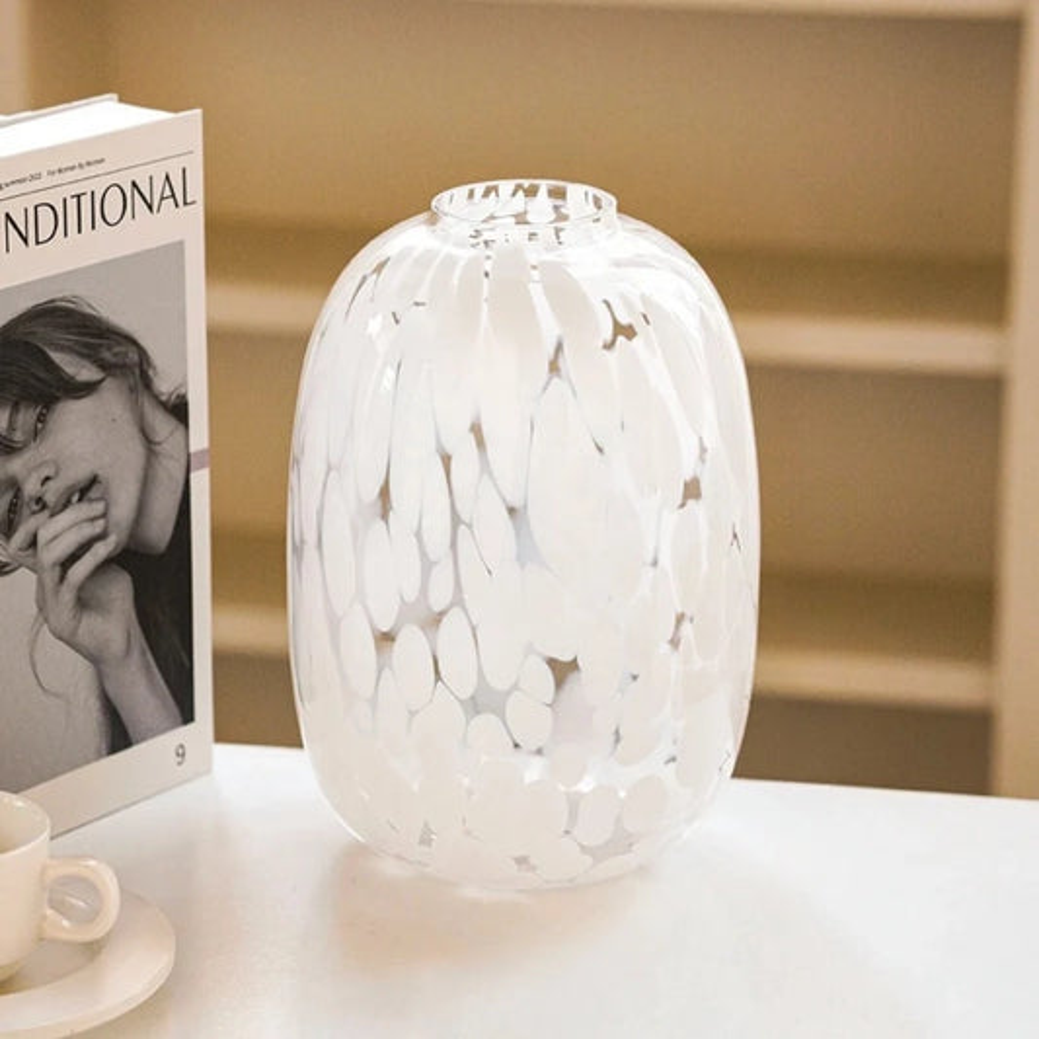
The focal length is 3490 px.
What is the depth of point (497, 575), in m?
1.195
